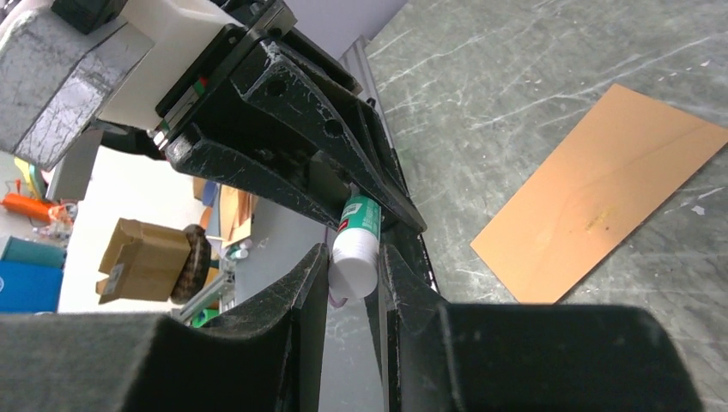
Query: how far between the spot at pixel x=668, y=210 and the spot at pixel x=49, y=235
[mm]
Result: approximately 3052 millimetres
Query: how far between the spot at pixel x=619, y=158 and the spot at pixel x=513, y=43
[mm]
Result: approximately 205 millimetres
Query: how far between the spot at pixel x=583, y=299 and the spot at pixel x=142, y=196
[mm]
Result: approximately 2987 millimetres
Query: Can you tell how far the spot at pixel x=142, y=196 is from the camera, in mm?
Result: approximately 2681 millimetres
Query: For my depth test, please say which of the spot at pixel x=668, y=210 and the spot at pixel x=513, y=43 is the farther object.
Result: the spot at pixel x=513, y=43
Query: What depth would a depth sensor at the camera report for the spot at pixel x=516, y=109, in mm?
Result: approximately 435 millimetres
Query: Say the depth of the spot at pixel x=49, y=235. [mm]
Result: approximately 2327 millimetres
